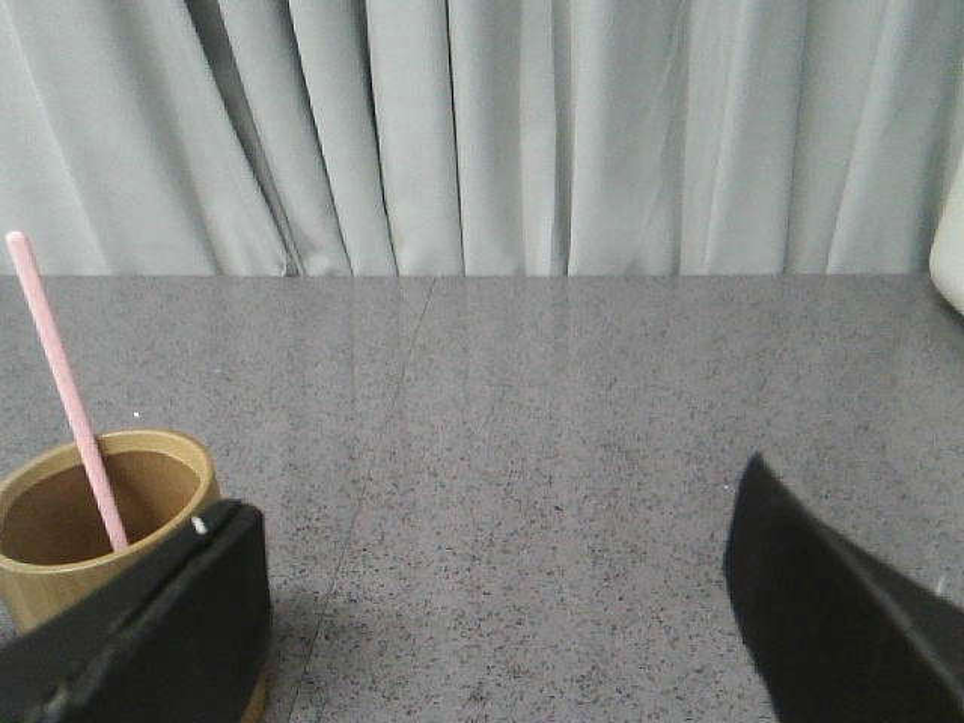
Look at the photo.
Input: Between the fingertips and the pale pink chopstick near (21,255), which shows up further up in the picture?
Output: the pale pink chopstick near (21,255)
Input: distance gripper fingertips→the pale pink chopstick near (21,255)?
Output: 26.2cm
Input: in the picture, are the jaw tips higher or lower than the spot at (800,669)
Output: higher
